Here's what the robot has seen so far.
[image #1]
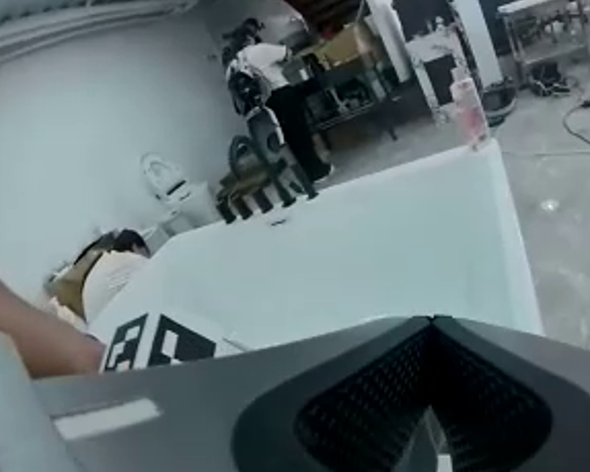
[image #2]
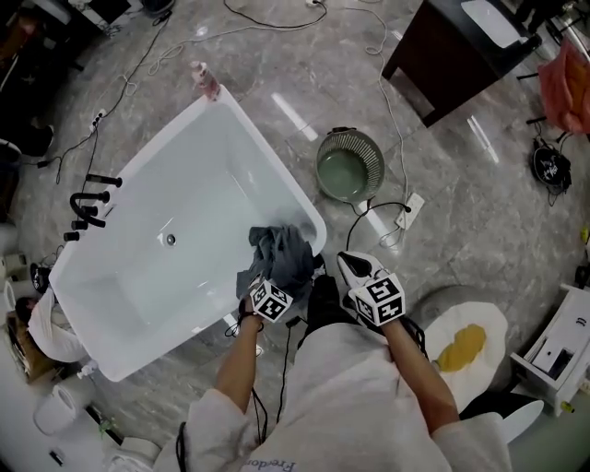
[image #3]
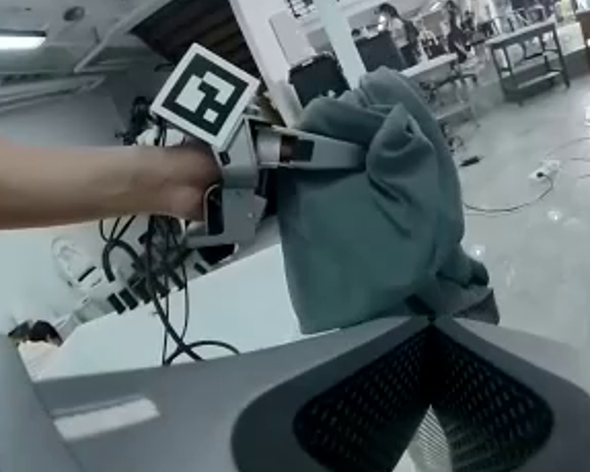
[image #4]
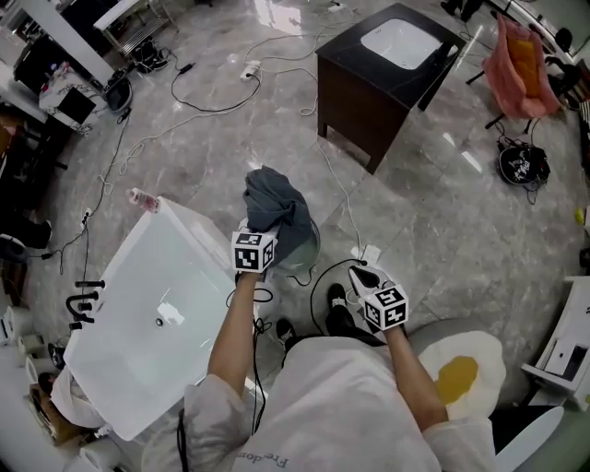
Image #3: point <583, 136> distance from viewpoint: 134 cm
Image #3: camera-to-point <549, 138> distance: 157 cm
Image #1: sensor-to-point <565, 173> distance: 106 cm
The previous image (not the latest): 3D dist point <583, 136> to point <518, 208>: 87 cm
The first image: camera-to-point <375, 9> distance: 258 cm
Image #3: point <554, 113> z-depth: 180 cm
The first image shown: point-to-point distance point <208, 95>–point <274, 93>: 233 cm
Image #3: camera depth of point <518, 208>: 127 cm
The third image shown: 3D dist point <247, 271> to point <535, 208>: 130 cm
